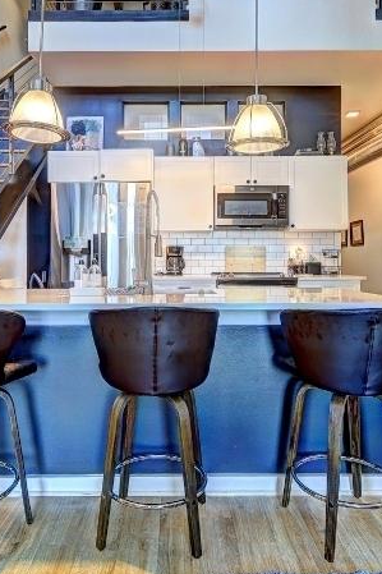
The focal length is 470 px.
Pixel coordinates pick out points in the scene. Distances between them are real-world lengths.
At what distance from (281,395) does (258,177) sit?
297cm

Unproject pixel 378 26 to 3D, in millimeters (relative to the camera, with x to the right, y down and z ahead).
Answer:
(1652, -2306, 4076)

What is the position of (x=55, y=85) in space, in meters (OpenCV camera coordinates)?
(-1.50, -2.24, 4.96)

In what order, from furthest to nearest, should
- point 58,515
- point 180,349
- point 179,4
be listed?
1. point 179,4
2. point 58,515
3. point 180,349

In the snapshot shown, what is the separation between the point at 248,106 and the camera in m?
2.64

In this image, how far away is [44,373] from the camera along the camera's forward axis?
7.50 feet

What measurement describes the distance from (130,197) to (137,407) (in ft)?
3.55

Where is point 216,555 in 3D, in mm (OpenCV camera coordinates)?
(95, 1043, 1917)

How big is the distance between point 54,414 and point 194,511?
0.85m

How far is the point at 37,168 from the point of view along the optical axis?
4.70 metres

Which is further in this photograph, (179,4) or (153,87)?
(153,87)

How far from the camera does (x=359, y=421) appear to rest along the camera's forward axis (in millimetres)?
2392

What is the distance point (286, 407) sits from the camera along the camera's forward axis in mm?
2382

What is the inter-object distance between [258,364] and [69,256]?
3172mm

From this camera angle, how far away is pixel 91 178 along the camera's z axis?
4.82 m

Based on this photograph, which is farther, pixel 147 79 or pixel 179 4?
pixel 147 79

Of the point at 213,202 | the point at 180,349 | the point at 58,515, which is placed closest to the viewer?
the point at 180,349

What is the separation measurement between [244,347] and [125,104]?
391cm

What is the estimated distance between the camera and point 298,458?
2.40 m

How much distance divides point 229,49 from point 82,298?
2962 mm

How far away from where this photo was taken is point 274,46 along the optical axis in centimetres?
406

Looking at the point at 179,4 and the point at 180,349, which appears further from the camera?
the point at 179,4

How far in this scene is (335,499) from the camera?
73.4 inches
